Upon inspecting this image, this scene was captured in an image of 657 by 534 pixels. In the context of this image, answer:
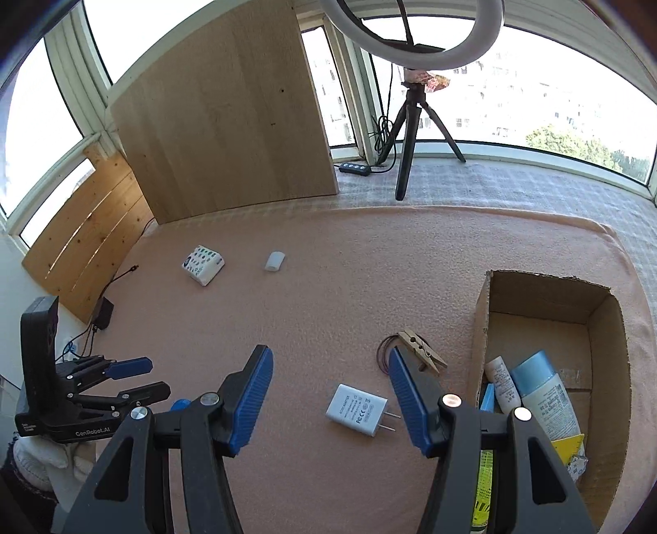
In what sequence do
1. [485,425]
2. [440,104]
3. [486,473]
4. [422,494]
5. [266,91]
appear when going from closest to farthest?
1. [485,425]
2. [486,473]
3. [422,494]
4. [266,91]
5. [440,104]

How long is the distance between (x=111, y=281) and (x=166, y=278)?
306 mm

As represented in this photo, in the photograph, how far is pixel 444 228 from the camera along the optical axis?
1.060 ft

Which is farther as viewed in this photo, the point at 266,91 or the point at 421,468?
the point at 266,91

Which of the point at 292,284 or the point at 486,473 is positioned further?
the point at 292,284

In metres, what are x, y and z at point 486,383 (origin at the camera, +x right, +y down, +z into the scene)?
(0.140, 0.088, 0.183)

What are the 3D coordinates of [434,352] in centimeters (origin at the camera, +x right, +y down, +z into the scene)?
(9.8, 6.3, 21.9)

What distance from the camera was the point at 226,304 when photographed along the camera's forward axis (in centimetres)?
34.5

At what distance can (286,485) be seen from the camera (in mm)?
185

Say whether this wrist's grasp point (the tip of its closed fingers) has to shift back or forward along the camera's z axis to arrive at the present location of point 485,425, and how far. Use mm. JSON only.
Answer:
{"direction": "back", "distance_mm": 67}

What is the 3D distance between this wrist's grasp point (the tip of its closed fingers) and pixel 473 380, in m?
0.133

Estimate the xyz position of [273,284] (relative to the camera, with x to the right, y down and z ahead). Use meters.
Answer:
(-0.078, -0.001, 0.343)

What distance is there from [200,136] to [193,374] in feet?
1.450

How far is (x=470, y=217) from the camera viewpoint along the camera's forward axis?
323 millimetres

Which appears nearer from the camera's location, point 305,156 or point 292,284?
point 292,284

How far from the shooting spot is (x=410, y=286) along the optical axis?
0.934ft

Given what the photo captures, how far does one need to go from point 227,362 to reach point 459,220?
0.370 m

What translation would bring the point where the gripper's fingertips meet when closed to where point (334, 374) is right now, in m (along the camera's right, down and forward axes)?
(0.004, 0.055, 0.118)

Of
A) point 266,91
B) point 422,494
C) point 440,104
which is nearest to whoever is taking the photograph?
point 422,494

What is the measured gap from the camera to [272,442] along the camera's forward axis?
0.217 meters

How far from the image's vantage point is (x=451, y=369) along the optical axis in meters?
0.216

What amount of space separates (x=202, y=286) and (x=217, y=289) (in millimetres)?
38

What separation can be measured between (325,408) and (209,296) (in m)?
0.253

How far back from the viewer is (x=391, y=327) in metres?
0.262

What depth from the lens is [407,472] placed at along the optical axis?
17.1 centimetres

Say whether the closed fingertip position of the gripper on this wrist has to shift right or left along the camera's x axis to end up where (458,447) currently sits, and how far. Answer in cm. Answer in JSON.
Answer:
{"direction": "right", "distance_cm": 3.4}

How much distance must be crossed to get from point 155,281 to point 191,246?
0.109 meters
